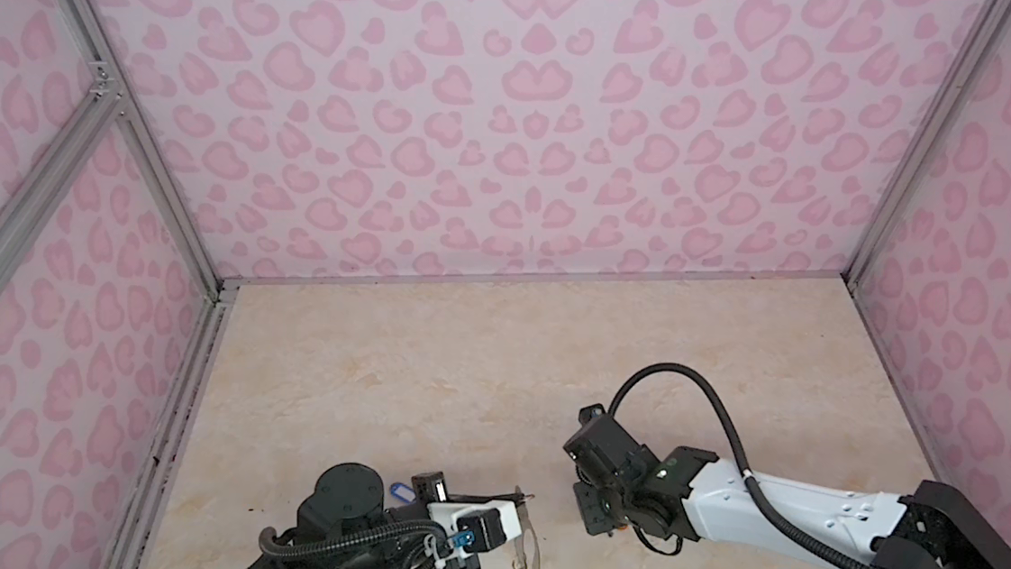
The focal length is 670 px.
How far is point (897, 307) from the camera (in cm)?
115.1
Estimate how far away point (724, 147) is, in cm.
105.9
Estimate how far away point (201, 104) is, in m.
0.992
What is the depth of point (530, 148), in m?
1.056
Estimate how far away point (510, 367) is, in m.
1.105
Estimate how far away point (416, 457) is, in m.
1.005
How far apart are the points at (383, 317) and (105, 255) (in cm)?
42.7
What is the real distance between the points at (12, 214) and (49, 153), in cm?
11.4
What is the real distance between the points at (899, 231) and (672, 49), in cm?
52.0
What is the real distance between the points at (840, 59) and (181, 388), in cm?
113.6
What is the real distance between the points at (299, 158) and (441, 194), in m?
0.232
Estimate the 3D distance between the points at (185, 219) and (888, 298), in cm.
121.9
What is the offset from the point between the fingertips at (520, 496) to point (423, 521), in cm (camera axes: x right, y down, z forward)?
-9.3, 0.7, -7.1
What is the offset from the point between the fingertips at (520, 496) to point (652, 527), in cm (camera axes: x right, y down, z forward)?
12.5, 1.8, -5.0
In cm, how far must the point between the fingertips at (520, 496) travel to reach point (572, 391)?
40.3
